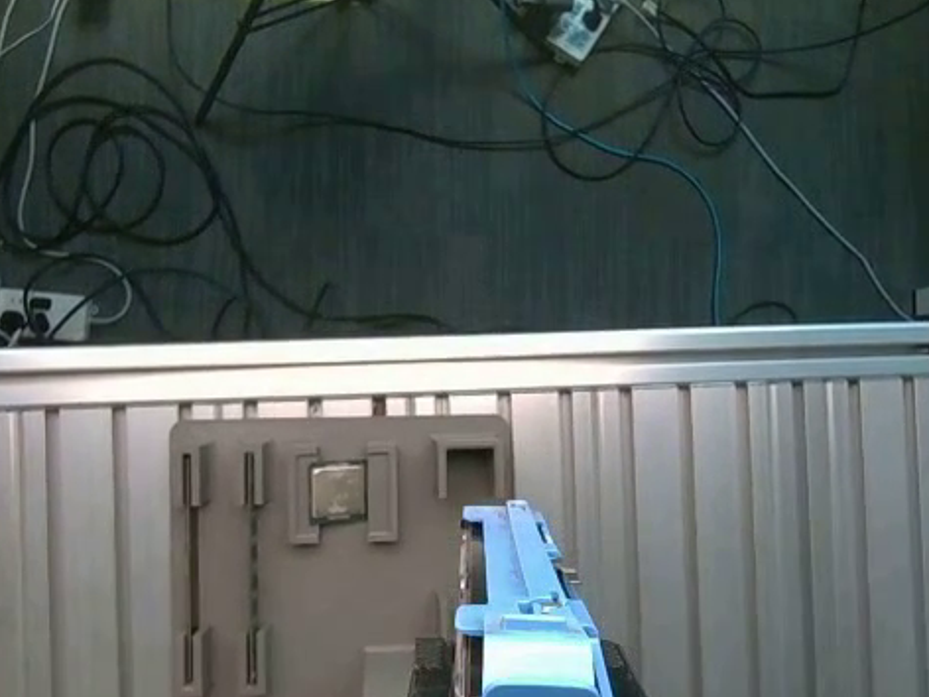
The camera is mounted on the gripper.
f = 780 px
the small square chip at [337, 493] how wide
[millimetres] 33 mm
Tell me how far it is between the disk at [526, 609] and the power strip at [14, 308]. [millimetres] 1340 mm
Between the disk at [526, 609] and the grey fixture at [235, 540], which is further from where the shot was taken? The grey fixture
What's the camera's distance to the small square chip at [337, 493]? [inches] 18.5 in
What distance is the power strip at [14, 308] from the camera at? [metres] 1.234 m
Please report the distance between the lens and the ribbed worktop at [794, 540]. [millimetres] 519 mm
